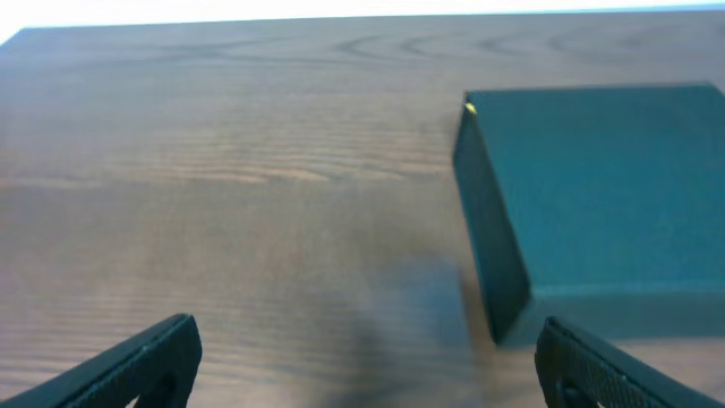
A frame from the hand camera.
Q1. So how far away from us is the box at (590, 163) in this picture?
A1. It's roughly 9.6 inches from the lens.

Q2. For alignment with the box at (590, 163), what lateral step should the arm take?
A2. From here, 5.9 inches right.

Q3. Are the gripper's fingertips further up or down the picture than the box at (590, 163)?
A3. In the picture, the gripper's fingertips appear further down.

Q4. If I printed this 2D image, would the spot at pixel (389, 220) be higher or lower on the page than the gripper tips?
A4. The spot at pixel (389, 220) is higher in the 2D image.

